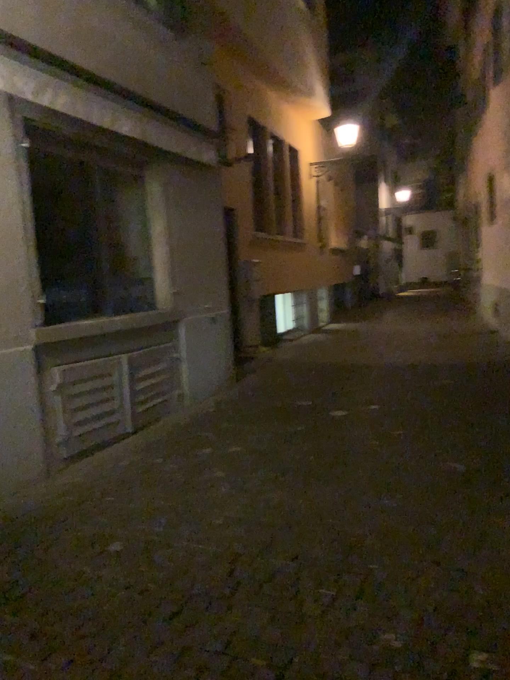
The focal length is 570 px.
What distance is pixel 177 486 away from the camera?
403 centimetres

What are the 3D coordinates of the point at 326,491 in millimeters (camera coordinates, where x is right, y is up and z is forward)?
(505, -1100, 3916)

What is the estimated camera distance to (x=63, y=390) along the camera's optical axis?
4.63 m

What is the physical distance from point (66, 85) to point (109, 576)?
3.50m

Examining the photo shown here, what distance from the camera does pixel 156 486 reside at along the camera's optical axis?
13.3 ft

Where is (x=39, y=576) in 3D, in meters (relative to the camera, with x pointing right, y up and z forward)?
(-1.09, -1.24, 2.88)

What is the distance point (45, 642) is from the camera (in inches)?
93.8

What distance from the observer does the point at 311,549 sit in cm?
312

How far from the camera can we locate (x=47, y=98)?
13.6ft

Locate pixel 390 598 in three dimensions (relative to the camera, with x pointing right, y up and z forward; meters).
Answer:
(0.64, -1.24, 2.66)

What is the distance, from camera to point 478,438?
4770 mm

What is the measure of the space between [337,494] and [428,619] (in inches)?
55.1

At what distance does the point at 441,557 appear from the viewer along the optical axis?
9.86 feet

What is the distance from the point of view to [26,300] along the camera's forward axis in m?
4.22

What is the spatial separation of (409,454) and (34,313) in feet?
10.4

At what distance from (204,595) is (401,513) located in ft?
4.78

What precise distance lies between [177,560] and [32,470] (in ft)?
5.61

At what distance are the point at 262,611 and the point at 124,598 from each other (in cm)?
67
